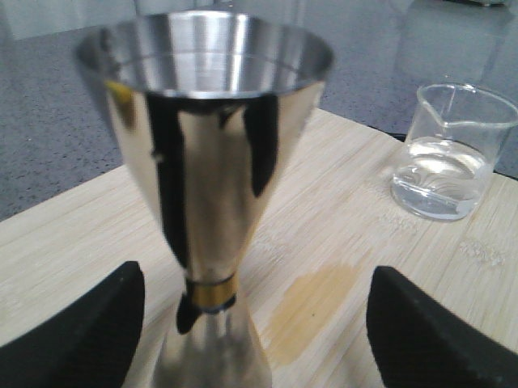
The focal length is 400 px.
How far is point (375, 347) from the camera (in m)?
0.108
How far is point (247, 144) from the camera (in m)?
0.066
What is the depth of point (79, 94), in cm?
35.8
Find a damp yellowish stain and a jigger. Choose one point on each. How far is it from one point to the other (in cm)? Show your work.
Damp yellowish stain: pixel (312, 307), depth: about 16.5 cm
Jigger: pixel (213, 177), depth: about 6.8 cm
Difference across the image: about 6.1 cm
Depth difference = 16.5 - 6.8 = 9.7 cm
Distance = sqrt(difference across the image^2 + depth difference^2) = sqrt(6.1^2 + 9.7^2) = 11.5 cm
